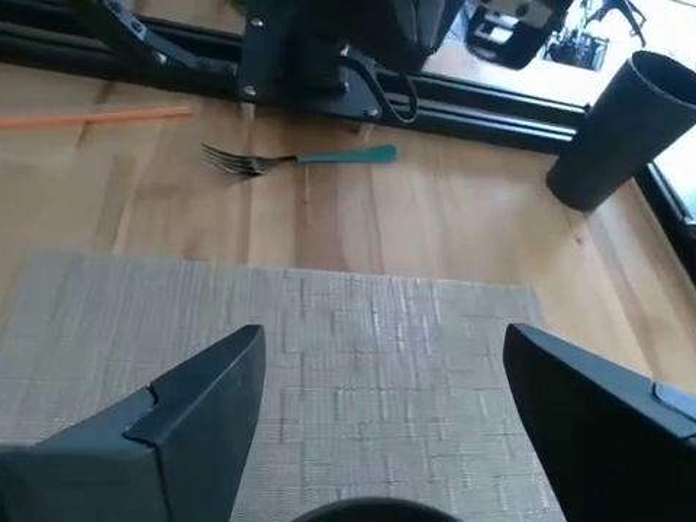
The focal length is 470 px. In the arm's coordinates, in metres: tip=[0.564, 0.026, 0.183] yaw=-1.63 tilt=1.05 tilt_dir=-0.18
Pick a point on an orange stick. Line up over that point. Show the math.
Orange stick: pixel (25, 122)
Going straight down, the gripper lands at: (296, 510)
Error right in the picture ≈ -0.222 m
Error up in the picture ≈ 0.245 m
Picture right, in the arm's axes = (cos(yaw), sin(yaw)) = (cos(-1.63), sin(-1.63)) = (-0.059, -0.998)
Picture up, in the arm's axes = (-sin(yaw), cos(yaw)) = (0.998, -0.059)
Move = error right * picture right + error up * picture up = -0.222 * (-0.059, -0.998) + 0.245 * (0.998, -0.059) = (0.258, 0.207) m
Goal = tip + move = (0.564, 0.026) + (0.258, 0.207) = (0.822, 0.233) m
Distance to move = sqrt(0.258^2 + 0.207^2) = 0.331 m
Lined up before moving (within 0.02 m)? 0.331 >= 0.02, so no
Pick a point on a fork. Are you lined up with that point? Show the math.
Fork: pixel (247, 166)
Going straight down, the gripper lands at: (296, 510)
Error right in the picture ≈ -0.058 m
Error up in the picture ≈ 0.244 m
Picture right, in the arm's axes = (cos(yaw), sin(yaw)) = (cos(-1.63), sin(-1.63)) = (-0.059, -0.998)
Picture up, in the arm's axes = (-sin(yaw), cos(yaw)) = (0.998, -0.059)
Move = error right * picture right + error up * picture up = -0.058 * (-0.059, -0.998) + 0.244 * (0.998, -0.059) = (0.247, 0.043) m
Goal = tip + move = (0.564, 0.026) + (0.247, 0.043) = (0.811, 0.069) m
Distance to move = sqrt(0.247^2 + 0.043^2) = 0.251 m
Lined up (within 0.02 m)? 0.251 >= 0.02, so no
